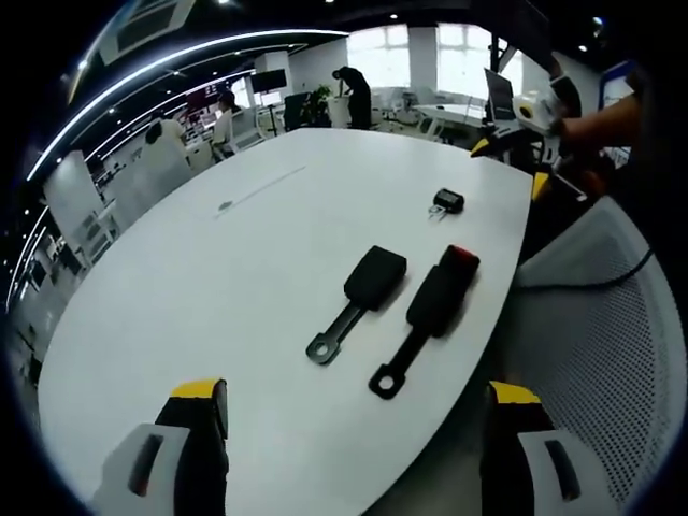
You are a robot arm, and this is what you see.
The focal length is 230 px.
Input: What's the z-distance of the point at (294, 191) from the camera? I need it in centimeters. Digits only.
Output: 48.0
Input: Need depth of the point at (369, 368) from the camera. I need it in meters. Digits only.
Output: 0.218
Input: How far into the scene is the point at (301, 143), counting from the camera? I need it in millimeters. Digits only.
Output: 776
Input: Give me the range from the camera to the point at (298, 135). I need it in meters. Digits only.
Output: 0.884
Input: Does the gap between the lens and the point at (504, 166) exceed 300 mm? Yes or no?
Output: yes
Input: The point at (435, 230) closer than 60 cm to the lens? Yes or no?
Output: yes
